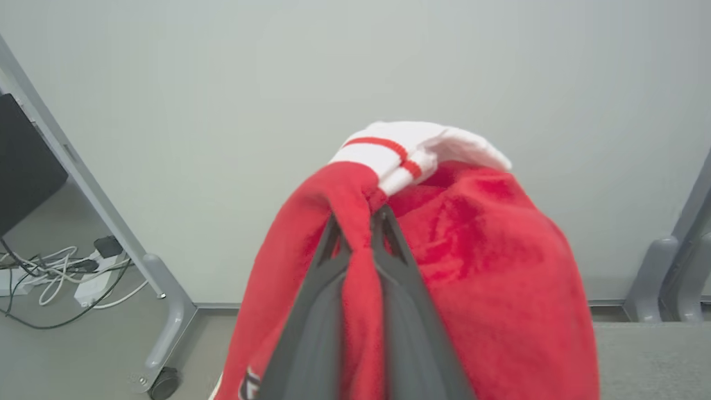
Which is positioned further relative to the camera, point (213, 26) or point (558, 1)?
point (213, 26)

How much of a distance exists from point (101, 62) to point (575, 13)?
0.593 m

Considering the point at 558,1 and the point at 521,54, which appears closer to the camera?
the point at 558,1

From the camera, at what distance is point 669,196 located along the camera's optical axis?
17.68 inches

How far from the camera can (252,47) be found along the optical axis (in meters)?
0.427

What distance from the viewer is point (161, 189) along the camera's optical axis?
575 millimetres

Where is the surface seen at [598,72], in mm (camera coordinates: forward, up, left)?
(375, 149, -285)

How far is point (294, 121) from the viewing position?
489 mm

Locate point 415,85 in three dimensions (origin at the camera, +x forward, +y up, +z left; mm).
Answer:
(433, 148, -79)

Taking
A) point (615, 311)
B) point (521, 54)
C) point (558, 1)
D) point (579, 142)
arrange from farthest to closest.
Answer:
point (615, 311)
point (579, 142)
point (521, 54)
point (558, 1)

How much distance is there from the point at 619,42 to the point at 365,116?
31.0 cm

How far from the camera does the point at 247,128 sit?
0.497 m

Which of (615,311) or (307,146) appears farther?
(615,311)

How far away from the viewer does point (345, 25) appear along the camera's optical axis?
0.398 meters

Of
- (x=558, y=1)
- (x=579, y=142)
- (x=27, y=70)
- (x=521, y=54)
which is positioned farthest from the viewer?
(x=27, y=70)

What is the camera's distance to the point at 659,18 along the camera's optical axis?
329mm

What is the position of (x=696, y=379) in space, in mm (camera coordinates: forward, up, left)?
(252, -146, -276)

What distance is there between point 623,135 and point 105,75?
0.695m

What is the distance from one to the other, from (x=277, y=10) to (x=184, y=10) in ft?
0.378

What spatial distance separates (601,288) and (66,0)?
92.1cm

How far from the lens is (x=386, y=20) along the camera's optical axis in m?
0.389

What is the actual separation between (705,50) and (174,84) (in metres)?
0.646

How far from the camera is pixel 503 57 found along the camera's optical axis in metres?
0.389
